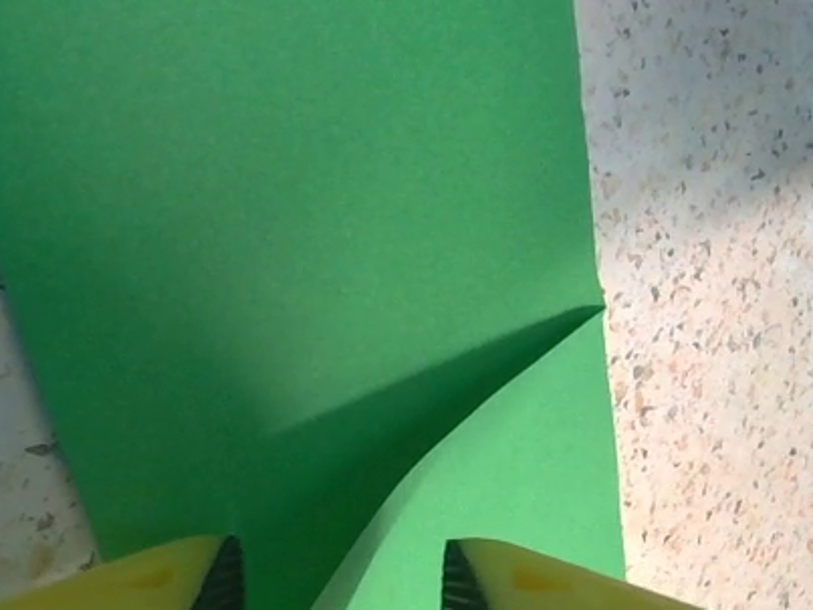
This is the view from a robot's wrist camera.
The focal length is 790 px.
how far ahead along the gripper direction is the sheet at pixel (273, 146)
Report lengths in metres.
0.03 m in the pointing direction.
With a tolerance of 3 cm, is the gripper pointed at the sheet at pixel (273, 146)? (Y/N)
N.
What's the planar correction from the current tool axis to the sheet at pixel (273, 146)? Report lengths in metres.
Move the gripper 0.01 m to the left and 0.04 m up.
